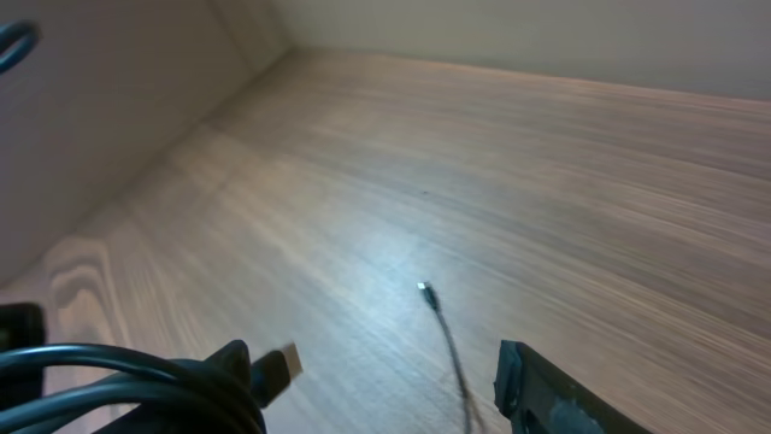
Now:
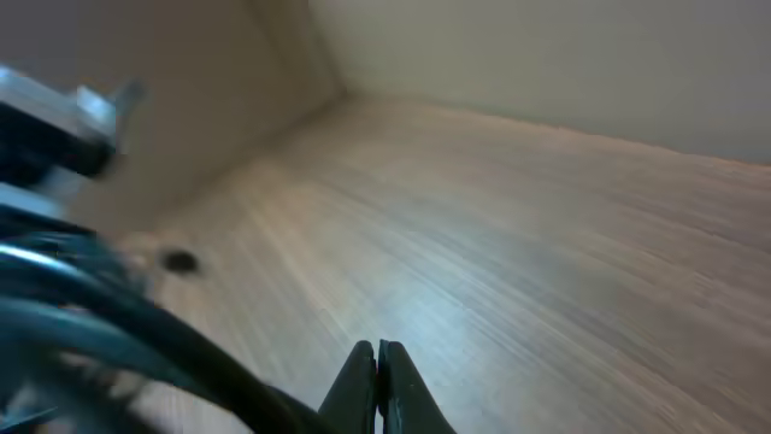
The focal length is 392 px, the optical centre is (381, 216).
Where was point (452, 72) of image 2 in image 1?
[419, 17]
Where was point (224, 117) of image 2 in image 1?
[151, 88]
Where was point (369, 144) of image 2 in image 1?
[338, 105]
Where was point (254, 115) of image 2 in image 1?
[186, 82]
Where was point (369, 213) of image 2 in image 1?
[365, 184]
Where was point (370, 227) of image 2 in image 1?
[371, 199]
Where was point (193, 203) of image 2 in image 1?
[137, 194]
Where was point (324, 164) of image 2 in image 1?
[291, 133]
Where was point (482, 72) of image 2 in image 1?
[456, 16]
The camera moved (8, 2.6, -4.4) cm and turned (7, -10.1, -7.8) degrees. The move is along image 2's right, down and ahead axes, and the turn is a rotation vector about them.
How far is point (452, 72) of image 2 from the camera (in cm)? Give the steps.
In image 1: (419, 17)
Lens distortion: small
Without the rotation = (419, 17) rotated by (-7, 10.1, 7.8) degrees = (510, 79)
Parallax in x = 510 - 452 = 58 px
Pixels from centre = 510 - 381 = 129 px
Depth = (focal length * move right - pixels from centre * move ahead) / parallax = (392 * 8 - 129 * (-4.4)) / 58 = (3136 - (-567.6)) / 58 = 3703.6 / 58 = 63.9 cm
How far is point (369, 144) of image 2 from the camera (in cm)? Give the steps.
In image 1: (338, 105)
Lens distortion: small
Without the rotation = (338, 105) rotated by (-7, 10.1, 7.8) degrees = (419, 155)
Parallax in x = 419 - 369 = 50 px
Pixels from centre = 419 - 381 = 38 px
Depth = (focal length * move right - pixels from centre * move ahead) / parallax = (392 * 8 - 38 * (-4.4)) / 50 = (3136 - (-167.2)) / 50 = 3303.2 / 50 = 66.1 cm
